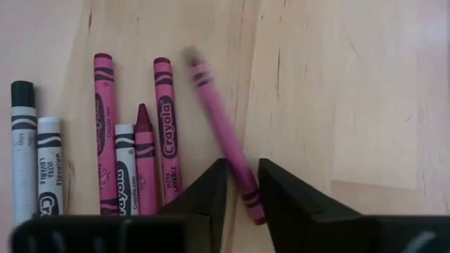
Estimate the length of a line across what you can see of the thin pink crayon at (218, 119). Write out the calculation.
Physical size ~ 9.2 cm
Edge pixels: (188, 48), (263, 223)
Size in the image = sqrt((263 - 188)**2 + (223 - 48)**2) = 190 px
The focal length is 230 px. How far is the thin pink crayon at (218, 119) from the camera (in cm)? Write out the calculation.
Distance from the camera = focal length * physical size / size in the image = 230 * 9.2 / 190 = 11.1 cm
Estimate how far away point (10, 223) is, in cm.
9.8
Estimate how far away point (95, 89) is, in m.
0.10
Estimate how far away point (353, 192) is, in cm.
11.3
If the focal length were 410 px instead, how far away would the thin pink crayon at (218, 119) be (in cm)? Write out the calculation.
Distance from the camera = focal length * physical size / size in the image = 410 * 9.2 / 190 = 19.9 cm
